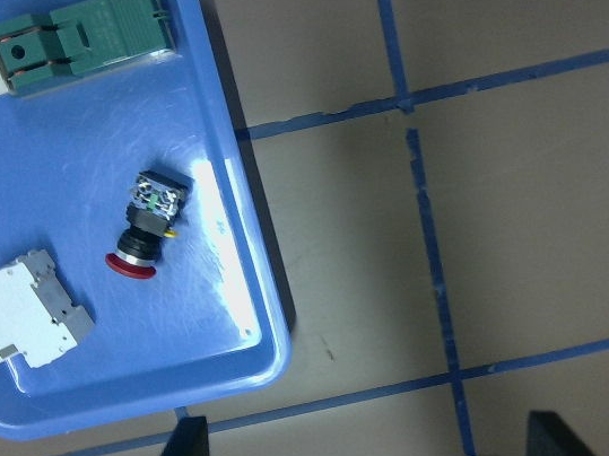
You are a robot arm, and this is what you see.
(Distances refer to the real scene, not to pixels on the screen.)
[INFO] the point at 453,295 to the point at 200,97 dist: 10.1 in
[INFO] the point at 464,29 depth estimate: 15.2 in
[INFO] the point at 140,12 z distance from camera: 14.0 in
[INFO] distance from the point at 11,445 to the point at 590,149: 21.5 in
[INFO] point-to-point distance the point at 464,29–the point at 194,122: 8.3 in
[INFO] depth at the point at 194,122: 15.7 in
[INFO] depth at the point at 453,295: 17.0 in
